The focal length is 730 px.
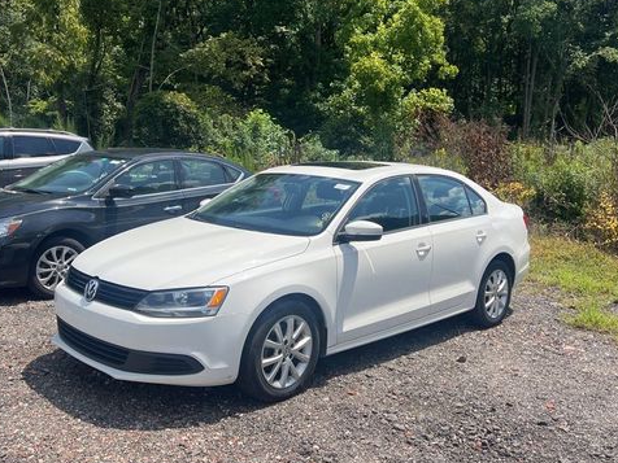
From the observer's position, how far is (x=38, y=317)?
6.60 meters

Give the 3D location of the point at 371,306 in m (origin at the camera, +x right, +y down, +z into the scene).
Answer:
(0.48, 0.57, 5.53)

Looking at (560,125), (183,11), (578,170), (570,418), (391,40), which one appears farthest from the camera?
(560,125)

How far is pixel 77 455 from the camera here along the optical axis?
13.4 feet

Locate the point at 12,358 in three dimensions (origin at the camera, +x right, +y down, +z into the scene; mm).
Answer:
(-2272, 973, 5544)

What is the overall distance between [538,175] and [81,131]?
15596mm

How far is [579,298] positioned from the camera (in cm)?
836

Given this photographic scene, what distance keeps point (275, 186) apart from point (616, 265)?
5.89m

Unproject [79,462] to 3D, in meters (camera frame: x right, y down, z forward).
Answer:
(-1.26, 1.27, 4.01)

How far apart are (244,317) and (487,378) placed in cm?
210

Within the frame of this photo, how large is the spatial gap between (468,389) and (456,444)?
0.90m

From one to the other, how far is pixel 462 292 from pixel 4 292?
15.1ft

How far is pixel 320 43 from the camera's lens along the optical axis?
30793 mm

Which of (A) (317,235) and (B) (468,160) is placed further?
(B) (468,160)

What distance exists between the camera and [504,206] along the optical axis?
7180mm

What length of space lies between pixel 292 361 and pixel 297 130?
2572 centimetres

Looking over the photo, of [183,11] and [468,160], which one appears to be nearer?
[468,160]

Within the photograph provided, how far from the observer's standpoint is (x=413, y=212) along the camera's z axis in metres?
6.07

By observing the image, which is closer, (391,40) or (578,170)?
(578,170)

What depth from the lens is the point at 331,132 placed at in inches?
887

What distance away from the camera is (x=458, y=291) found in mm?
6367

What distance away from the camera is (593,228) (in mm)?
11202

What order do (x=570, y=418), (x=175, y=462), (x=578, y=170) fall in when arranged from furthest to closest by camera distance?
(x=578, y=170), (x=570, y=418), (x=175, y=462)
